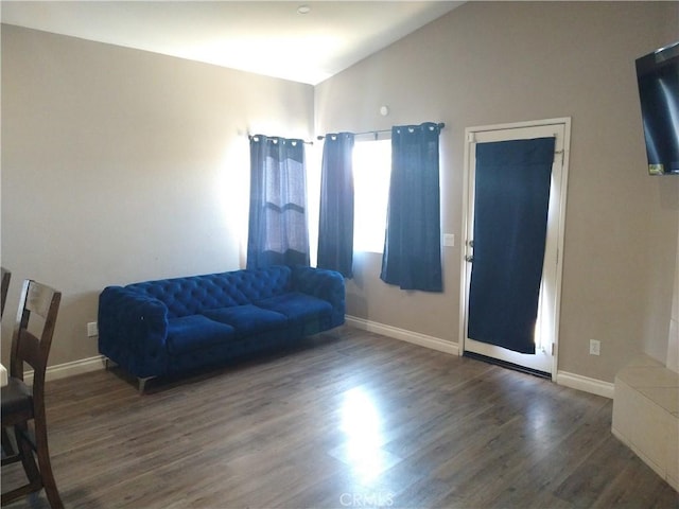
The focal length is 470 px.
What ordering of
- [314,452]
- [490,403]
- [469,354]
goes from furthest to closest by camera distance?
[469,354], [490,403], [314,452]

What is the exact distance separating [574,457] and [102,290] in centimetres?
368

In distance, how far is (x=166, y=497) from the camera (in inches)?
92.0

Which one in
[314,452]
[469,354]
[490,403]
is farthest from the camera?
[469,354]

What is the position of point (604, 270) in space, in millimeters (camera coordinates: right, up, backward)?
(1945, -121, -3477)

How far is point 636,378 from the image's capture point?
294cm

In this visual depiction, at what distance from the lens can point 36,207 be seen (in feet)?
11.8

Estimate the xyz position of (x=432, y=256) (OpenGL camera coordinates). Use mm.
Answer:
(878, -15, -4477)

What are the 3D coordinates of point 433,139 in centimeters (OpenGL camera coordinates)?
(87, 107, -440)

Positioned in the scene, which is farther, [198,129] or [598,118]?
[198,129]

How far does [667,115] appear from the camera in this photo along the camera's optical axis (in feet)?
8.75

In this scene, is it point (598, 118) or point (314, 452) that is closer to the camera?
point (314, 452)

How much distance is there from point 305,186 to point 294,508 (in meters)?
3.70

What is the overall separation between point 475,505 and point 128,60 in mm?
4136

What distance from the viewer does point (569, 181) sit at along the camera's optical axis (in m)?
3.61

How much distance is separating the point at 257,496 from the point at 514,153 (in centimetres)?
312

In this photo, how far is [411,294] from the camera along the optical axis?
189 inches

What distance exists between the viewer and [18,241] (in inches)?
139

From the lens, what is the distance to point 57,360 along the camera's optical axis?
12.5ft

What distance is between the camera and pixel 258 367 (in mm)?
4129

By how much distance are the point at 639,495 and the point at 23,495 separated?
2929 mm

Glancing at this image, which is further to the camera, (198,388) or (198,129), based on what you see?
(198,129)

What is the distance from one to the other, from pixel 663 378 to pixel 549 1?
2.81m
